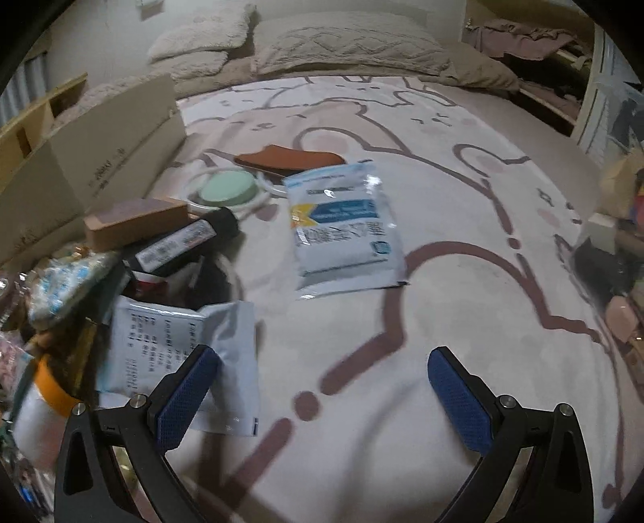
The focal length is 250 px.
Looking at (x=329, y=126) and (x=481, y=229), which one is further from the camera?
(x=329, y=126)

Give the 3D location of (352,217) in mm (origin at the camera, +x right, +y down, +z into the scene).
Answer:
(18, -38, 153)

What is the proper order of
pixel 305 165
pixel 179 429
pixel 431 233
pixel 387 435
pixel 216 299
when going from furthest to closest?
pixel 305 165 → pixel 431 233 → pixel 216 299 → pixel 387 435 → pixel 179 429

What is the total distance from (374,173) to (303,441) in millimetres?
170

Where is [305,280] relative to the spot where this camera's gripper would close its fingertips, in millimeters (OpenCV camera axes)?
(-12, -34, 11)

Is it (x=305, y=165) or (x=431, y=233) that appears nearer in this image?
(x=431, y=233)

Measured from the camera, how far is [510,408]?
2.22 inches

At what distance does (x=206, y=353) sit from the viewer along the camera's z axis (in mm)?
97

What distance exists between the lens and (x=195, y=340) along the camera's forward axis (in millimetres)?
104

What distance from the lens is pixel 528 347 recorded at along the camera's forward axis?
10.9cm

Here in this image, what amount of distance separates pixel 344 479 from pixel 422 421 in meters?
0.043

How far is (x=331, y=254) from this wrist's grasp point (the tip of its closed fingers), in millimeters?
52

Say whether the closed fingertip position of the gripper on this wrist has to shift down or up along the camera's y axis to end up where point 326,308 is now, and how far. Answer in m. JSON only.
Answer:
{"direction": "up", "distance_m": 0.020}

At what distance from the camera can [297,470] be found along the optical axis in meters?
0.080

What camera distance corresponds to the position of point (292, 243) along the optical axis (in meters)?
0.157

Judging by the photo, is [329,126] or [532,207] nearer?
[532,207]

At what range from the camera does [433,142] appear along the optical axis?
26.8cm

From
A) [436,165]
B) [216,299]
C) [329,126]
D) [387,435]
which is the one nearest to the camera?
[387,435]

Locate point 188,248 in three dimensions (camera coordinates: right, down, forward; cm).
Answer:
(-8.1, -1.7, 13.2)

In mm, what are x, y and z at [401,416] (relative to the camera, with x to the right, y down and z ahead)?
(34, 62, 94)

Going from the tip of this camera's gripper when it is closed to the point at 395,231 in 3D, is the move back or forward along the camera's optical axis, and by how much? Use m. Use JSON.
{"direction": "forward", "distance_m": 0.026}

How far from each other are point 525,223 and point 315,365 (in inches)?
9.01

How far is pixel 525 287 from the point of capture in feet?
0.443

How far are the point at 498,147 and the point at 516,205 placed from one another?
17.6 cm

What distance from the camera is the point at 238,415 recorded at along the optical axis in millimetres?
95

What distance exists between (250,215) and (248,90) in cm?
51.0

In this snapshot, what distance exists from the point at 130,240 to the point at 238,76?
0.732m
